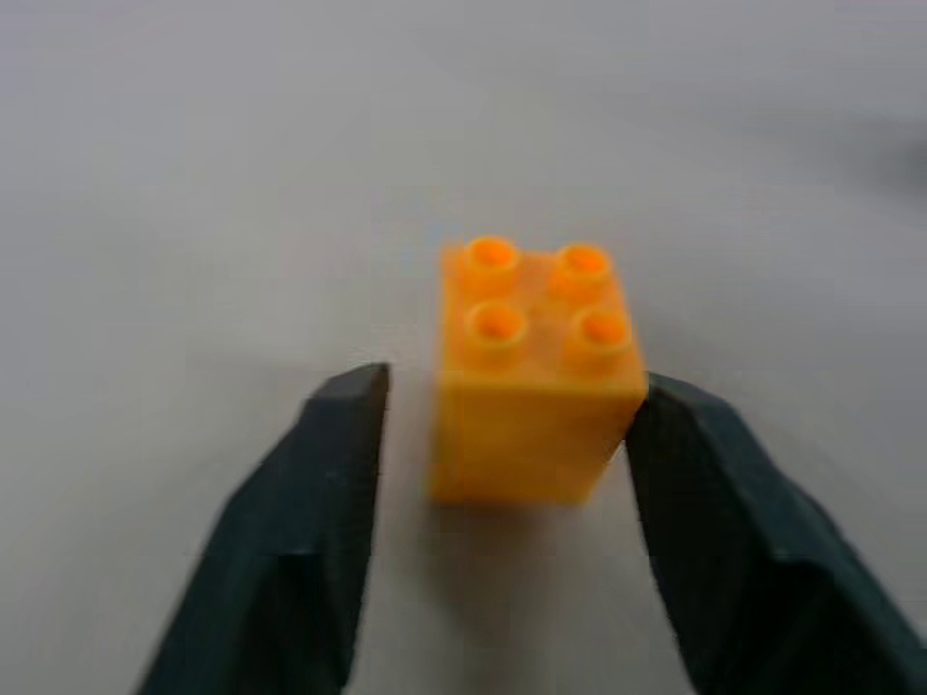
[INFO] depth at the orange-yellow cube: 8.2 cm
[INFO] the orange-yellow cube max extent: 4.3 cm
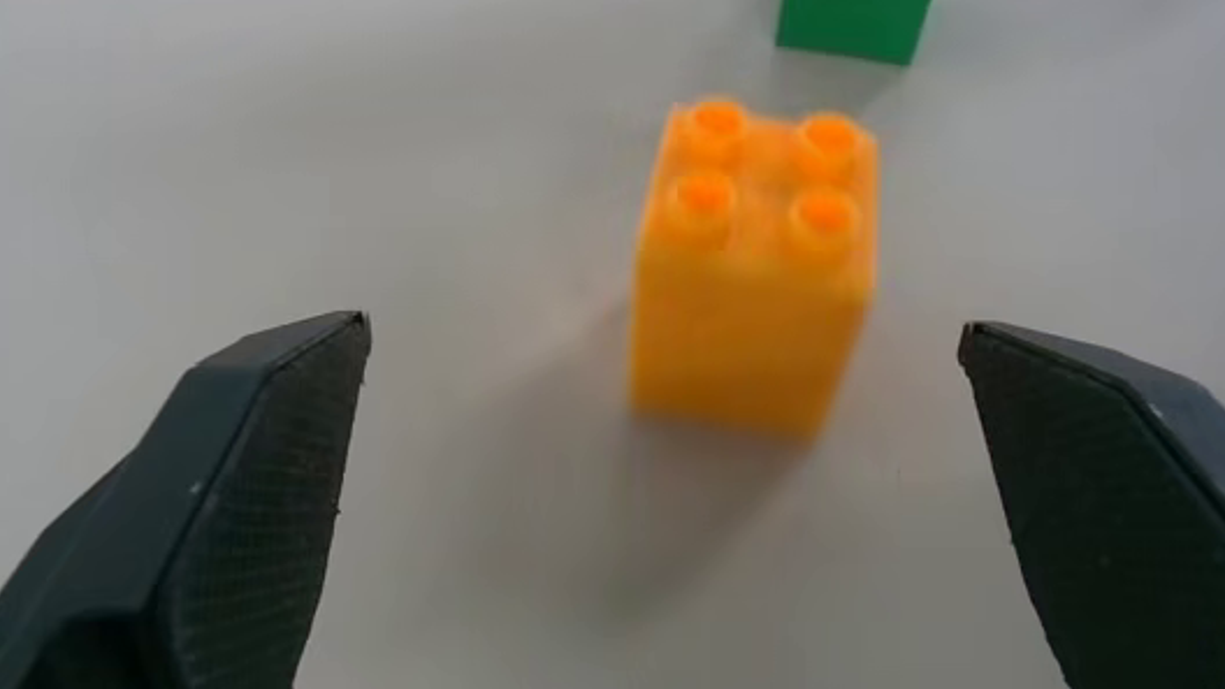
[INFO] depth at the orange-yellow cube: 13.1 cm
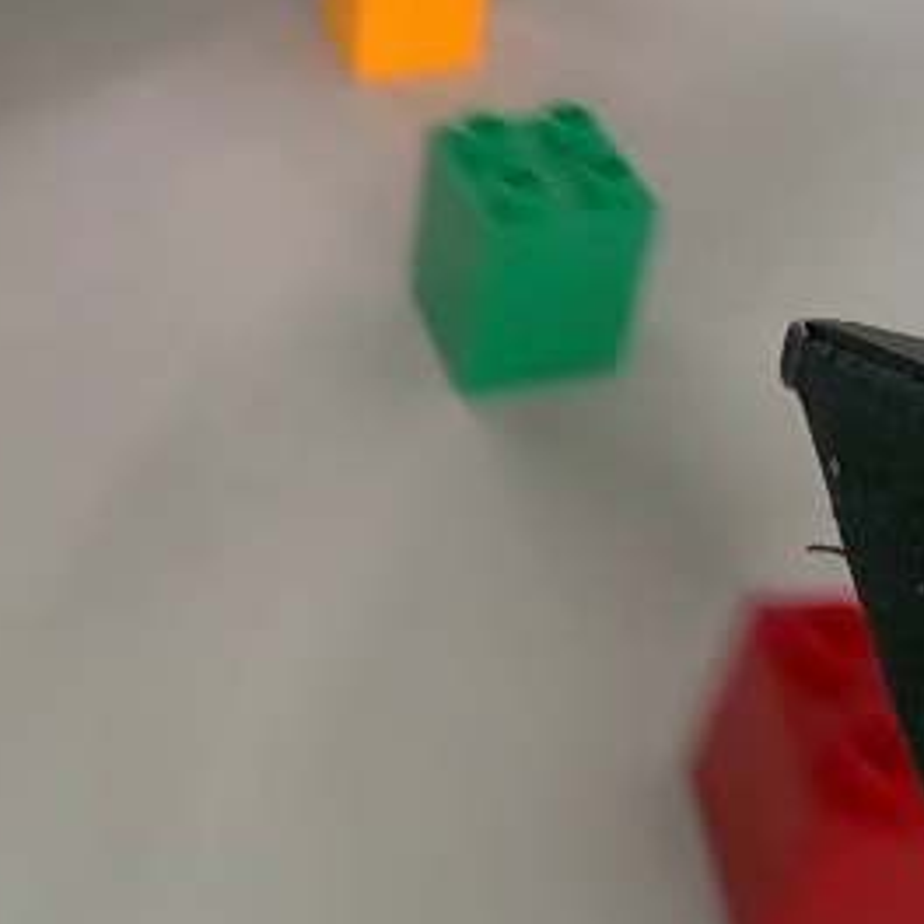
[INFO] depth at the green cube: 22.2 cm
